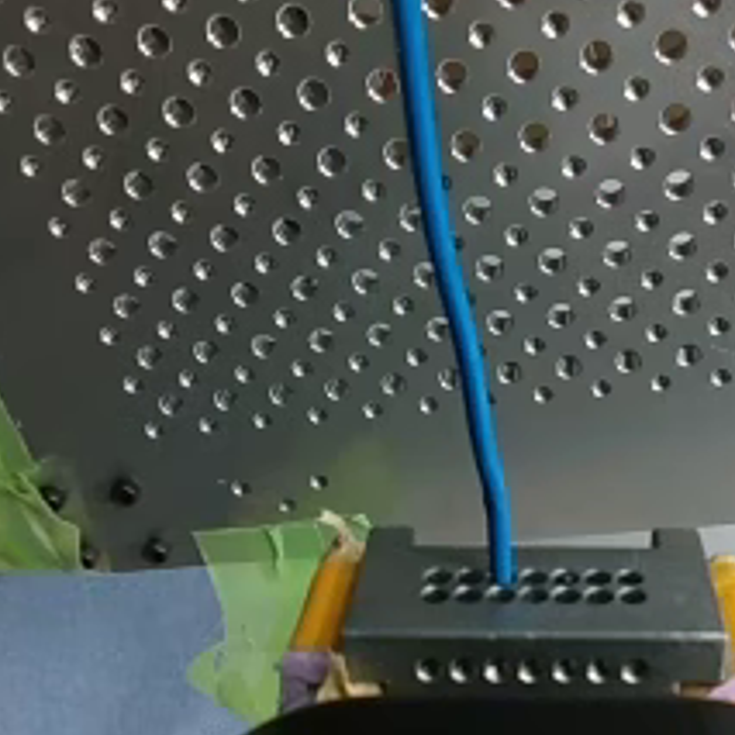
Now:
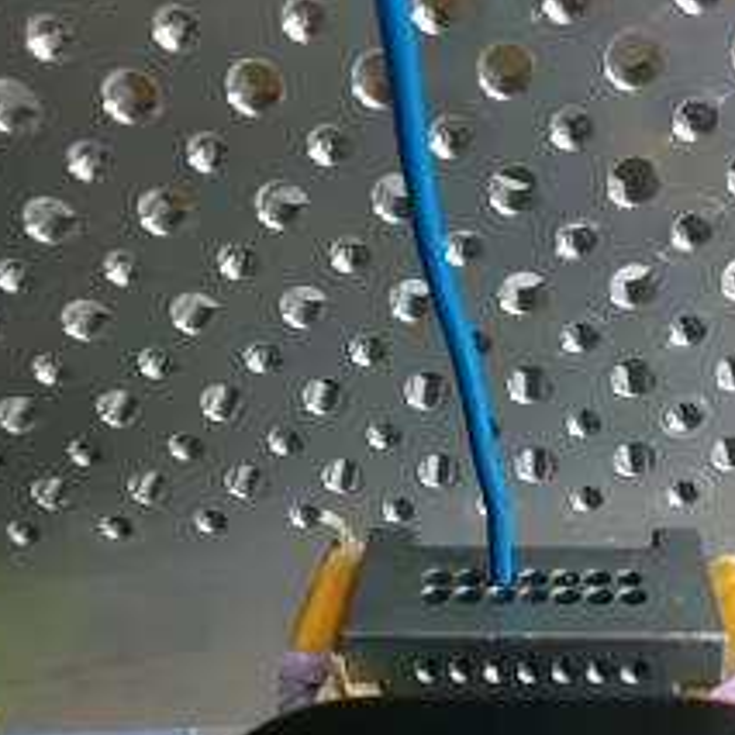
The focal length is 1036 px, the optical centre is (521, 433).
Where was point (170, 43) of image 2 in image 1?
[561, 111]
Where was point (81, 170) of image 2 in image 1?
[499, 184]
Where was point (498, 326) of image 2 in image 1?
[733, 262]
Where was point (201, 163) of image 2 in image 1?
[567, 176]
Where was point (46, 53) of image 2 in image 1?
[492, 121]
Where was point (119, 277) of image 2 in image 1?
[511, 245]
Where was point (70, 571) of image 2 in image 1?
[453, 434]
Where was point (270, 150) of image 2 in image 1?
[608, 166]
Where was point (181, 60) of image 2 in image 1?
[565, 120]
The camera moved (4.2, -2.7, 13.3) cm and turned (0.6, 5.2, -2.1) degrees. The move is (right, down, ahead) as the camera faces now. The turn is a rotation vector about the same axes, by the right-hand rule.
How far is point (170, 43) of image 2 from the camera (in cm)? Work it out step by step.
In image 1: (561, 111)
Lens distortion: small
With the camera's turn undone = (561, 111) rotated by (-0.6, -5.2, 2.1) degrees = (478, 123)
Parallax in x = 478 - 170 = 308 px
Pixels from centre = 478 - 521 = -43 px
Depth = (focal length · move right - pixels from centre · move ahead) / parallax = (1036 · 4.2 - (-43) · 13.3) / 308 = (4351.2 - (-571.9)) / 308 = 4923.1 / 308 = 16.0 cm
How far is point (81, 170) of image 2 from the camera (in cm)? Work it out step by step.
In image 1: (499, 184)
Lens distortion: small
With the camera's turn undone = (499, 184) rotated by (-0.6, -5.2, 2.1) degrees = (414, 192)
Parallax in x = 414 - 81 = 333 px
Pixels from centre = 414 - 521 = -107 px
Depth = (focal length · move right - pixels from centre · move ahead) / parallax = (1036 · 4.2 - (-107) · 13.3) / 333 = (4351.2 - (-1423.1)) / 333 = 5774.3 / 333 = 17.3 cm
